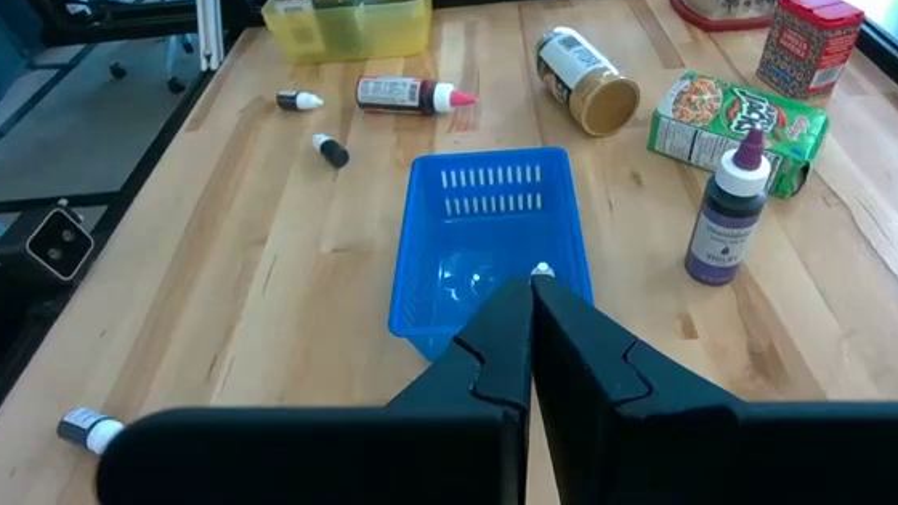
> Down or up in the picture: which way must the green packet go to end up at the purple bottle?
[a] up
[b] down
b
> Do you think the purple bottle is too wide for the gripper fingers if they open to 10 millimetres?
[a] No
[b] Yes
b
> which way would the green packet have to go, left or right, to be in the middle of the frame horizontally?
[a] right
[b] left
b
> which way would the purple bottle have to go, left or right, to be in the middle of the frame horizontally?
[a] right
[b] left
b
